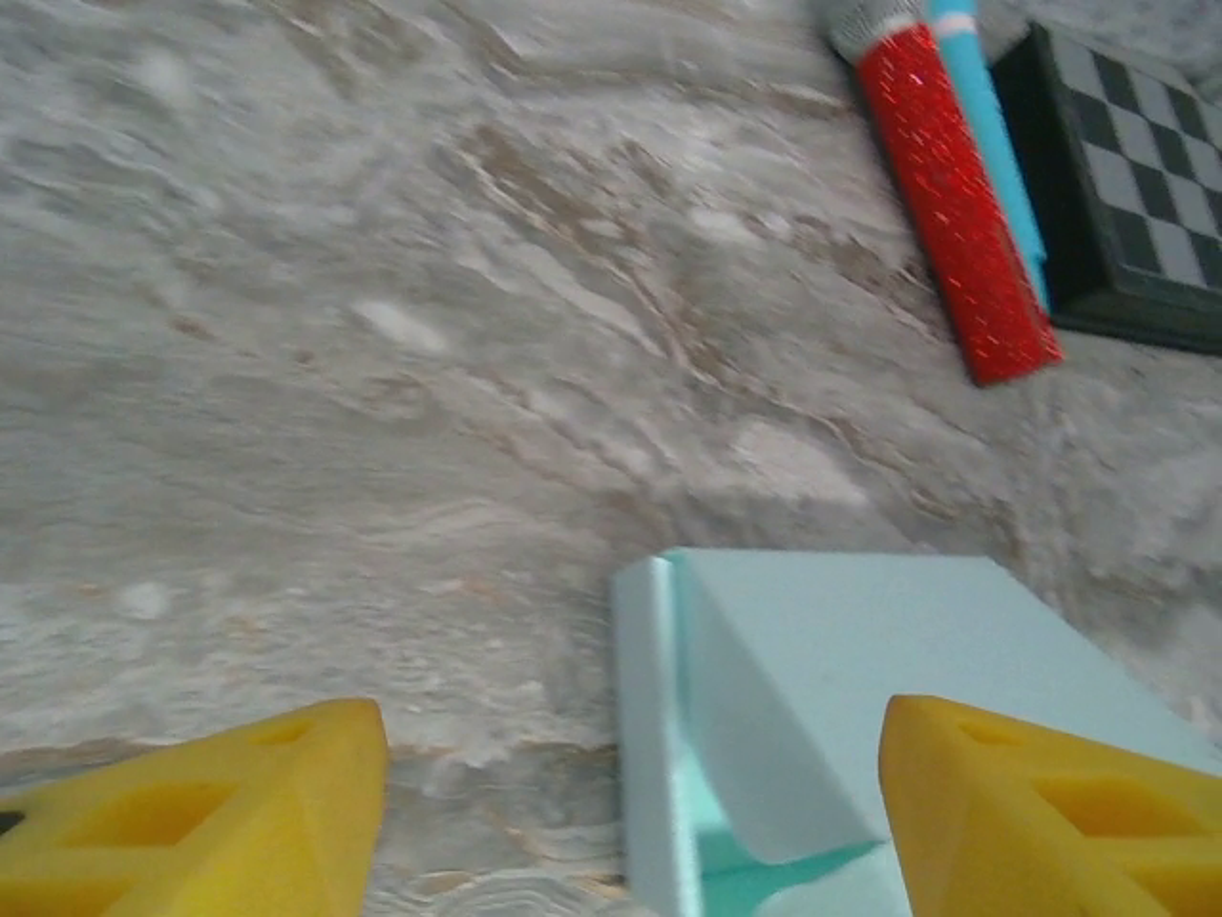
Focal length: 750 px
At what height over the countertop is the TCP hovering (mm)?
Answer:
I'd estimate 152 mm.
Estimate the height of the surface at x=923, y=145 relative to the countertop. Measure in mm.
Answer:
Its height is 30 mm.
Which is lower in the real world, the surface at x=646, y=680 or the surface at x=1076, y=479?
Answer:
The surface at x=1076, y=479 is lower.
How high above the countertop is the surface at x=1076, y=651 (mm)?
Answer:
It's 78 mm up.
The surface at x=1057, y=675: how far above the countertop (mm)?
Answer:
It's 85 mm up.
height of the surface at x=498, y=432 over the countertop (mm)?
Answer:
Its height is 0 mm.
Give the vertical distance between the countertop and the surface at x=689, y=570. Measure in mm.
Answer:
It's 44 mm up.
